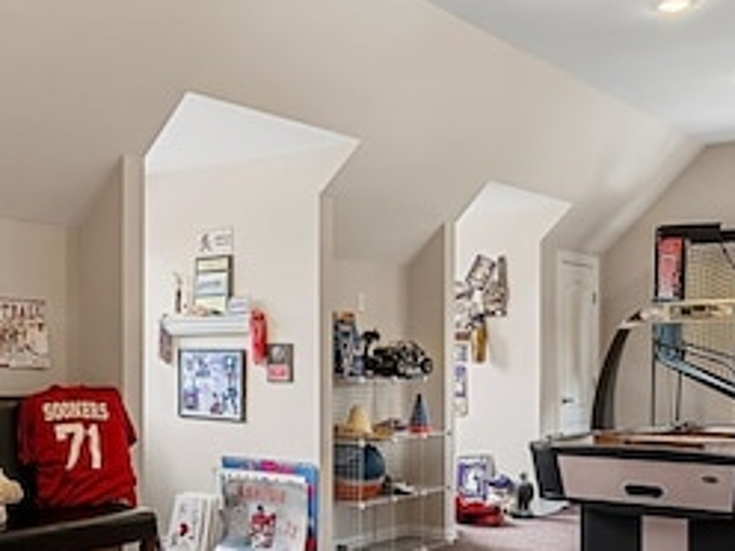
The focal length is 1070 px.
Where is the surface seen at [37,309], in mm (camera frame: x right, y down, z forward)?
(-1480, 147, 4645)

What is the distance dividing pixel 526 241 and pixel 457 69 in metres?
2.75

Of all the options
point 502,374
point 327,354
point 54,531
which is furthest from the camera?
point 502,374

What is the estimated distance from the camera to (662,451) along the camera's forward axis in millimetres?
5113

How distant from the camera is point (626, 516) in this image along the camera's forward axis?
17.7ft

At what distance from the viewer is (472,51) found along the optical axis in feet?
19.5

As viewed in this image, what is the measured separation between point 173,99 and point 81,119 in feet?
1.45

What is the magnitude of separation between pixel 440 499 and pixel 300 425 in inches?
57.3

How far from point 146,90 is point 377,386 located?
10.0 feet

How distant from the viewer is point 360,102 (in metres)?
5.70

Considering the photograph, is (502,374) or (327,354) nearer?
(327,354)

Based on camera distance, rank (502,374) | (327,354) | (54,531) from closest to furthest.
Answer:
1. (54,531)
2. (327,354)
3. (502,374)

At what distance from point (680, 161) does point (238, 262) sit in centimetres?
419

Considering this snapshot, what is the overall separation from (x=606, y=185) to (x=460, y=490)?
2.51 metres

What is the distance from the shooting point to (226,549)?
6.17 meters

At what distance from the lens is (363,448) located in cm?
635

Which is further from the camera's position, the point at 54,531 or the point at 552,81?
the point at 552,81

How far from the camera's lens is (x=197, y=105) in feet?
17.4

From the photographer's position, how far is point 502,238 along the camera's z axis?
8636 millimetres

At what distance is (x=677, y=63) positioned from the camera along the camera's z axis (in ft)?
21.8

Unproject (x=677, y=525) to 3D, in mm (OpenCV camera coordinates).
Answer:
(1456, 1208, 5259)

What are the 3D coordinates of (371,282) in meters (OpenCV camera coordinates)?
(0.01, 0.06, 7.09)
